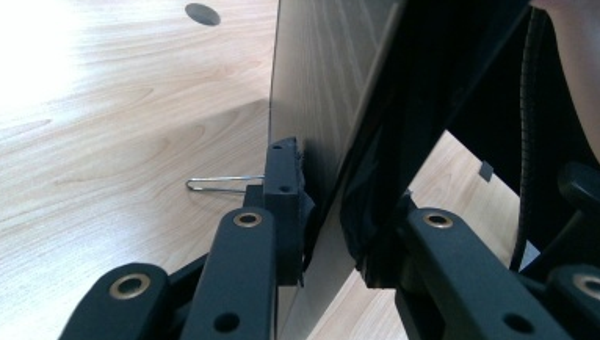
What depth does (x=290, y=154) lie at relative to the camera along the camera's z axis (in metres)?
0.116

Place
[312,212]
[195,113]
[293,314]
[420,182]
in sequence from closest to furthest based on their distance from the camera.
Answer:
[312,212]
[293,314]
[195,113]
[420,182]

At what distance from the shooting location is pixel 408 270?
0.267ft

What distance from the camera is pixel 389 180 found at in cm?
6.8

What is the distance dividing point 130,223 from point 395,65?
25.5 centimetres

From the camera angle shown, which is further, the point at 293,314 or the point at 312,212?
the point at 293,314

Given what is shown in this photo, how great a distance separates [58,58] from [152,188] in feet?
0.541

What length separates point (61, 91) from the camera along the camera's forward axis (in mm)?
293

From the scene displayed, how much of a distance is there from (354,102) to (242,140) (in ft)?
0.984

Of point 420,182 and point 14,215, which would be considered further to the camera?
point 420,182

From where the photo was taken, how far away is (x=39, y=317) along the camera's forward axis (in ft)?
0.655

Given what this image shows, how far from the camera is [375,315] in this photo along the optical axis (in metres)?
0.308

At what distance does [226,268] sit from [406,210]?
47 millimetres

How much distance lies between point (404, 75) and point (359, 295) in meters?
0.291

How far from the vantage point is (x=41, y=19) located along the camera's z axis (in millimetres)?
328

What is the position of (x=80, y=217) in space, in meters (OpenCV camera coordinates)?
(-0.160, 0.034, 0.242)

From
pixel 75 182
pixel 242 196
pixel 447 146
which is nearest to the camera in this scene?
pixel 75 182

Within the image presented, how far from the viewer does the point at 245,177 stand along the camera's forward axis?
1.079ft

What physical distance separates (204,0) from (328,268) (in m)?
0.495

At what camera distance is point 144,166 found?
0.288 metres

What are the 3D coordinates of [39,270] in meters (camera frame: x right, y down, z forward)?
(-0.168, 0.065, 0.213)

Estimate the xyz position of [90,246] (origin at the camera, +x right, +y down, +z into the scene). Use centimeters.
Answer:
(-14.8, 5.4, 23.4)

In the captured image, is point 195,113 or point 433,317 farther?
point 195,113
